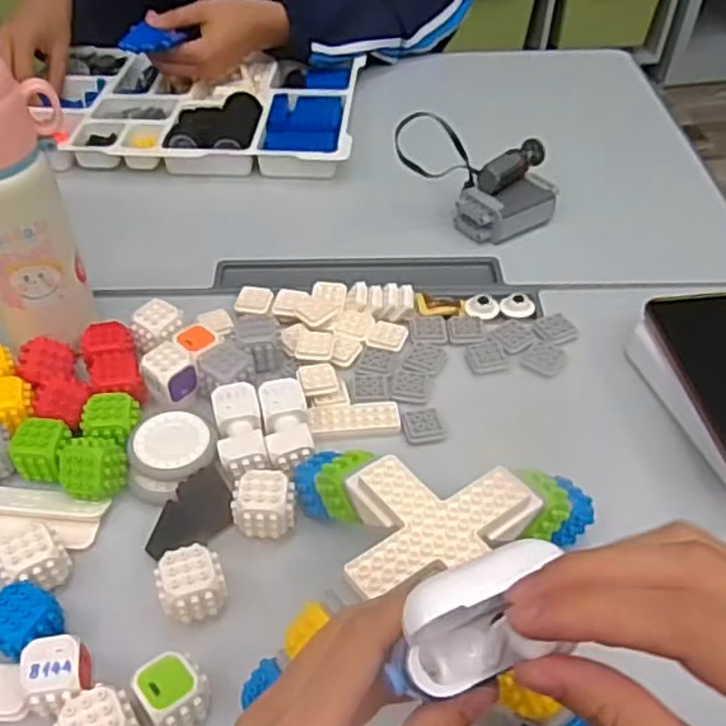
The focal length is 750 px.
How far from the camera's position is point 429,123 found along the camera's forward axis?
0.69 m

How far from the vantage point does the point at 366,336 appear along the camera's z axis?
0.58m

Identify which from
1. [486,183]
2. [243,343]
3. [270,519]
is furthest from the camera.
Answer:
[486,183]

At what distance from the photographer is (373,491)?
0.38 m

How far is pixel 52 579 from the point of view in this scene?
0.41 meters

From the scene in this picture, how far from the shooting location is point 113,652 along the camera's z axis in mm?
388

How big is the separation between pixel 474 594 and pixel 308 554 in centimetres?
23.9

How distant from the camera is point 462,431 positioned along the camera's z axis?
0.53 m

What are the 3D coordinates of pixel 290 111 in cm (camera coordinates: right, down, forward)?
(-8.0, -25.7, 82.2)

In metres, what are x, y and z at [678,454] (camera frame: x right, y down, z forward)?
(0.207, 0.065, 0.508)

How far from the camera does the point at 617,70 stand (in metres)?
0.96

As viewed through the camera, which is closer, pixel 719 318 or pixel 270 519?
pixel 270 519

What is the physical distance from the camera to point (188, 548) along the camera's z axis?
40.7 cm

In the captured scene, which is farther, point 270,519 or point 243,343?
point 243,343

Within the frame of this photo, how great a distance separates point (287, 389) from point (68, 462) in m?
0.15

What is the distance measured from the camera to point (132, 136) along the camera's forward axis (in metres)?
0.79

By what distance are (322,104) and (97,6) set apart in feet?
1.24

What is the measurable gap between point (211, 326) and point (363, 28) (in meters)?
0.52

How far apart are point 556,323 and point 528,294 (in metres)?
0.04

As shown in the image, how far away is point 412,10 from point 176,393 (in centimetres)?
65.8

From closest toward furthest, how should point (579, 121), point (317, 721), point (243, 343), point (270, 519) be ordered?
point (317, 721) → point (270, 519) → point (243, 343) → point (579, 121)

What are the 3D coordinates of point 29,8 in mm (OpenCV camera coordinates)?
(-366, -379, 843)
